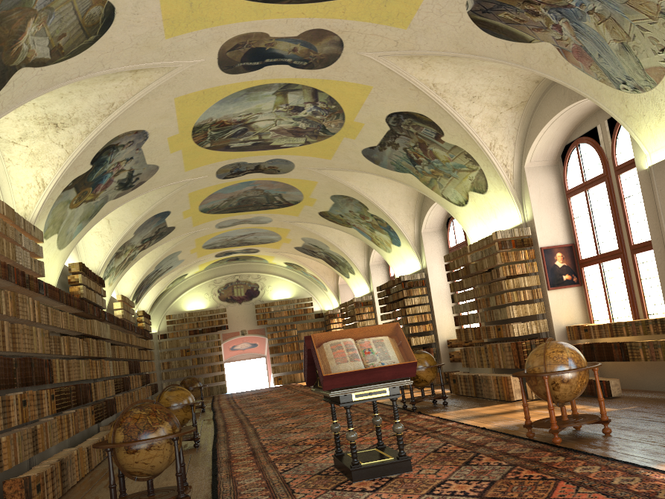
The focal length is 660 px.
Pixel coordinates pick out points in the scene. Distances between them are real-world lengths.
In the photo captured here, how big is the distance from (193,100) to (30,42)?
5.18 metres

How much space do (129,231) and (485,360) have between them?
11.7 meters

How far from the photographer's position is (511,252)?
14.9m

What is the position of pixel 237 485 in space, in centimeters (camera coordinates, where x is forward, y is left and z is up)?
(931, 133, -334)

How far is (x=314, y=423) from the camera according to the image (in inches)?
621

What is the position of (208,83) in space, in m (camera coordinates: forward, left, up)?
(13.51, 2.51, 3.37)

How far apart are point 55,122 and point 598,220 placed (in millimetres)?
11233

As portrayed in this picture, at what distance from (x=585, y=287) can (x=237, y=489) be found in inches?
372

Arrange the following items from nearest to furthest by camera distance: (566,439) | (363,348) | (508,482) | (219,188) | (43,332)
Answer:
1. (508,482)
2. (363,348)
3. (566,439)
4. (43,332)
5. (219,188)

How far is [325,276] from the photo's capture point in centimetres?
3803

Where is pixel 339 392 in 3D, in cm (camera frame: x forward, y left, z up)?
(839, -10, -182)

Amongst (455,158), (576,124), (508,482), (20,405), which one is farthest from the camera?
(455,158)

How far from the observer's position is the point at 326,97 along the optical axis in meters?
15.2

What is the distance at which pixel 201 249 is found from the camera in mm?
32099

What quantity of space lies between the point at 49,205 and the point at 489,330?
10.3 meters

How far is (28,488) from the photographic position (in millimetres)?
8953

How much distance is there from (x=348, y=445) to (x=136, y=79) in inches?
301

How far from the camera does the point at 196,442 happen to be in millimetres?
14559

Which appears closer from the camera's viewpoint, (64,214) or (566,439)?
(566,439)

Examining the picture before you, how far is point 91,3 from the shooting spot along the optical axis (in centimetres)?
915

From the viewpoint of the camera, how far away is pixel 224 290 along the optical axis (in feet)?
128

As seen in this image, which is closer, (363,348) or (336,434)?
(363,348)

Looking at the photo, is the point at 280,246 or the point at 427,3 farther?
the point at 280,246
